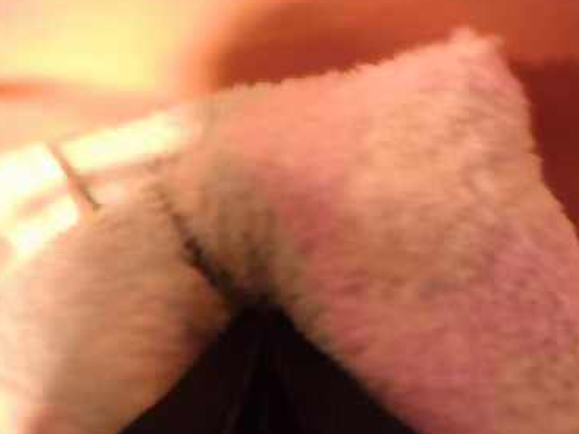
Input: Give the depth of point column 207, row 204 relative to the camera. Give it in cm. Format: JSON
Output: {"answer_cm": 12.0}
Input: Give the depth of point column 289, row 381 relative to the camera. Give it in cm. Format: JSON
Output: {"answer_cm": 10.3}
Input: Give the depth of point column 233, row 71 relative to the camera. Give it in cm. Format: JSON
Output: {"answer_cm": 13.6}
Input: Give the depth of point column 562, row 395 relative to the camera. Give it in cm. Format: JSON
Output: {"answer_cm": 10.5}
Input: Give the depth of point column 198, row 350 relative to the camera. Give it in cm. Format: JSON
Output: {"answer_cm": 11.5}
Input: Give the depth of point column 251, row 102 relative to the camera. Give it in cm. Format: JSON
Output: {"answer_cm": 12.6}
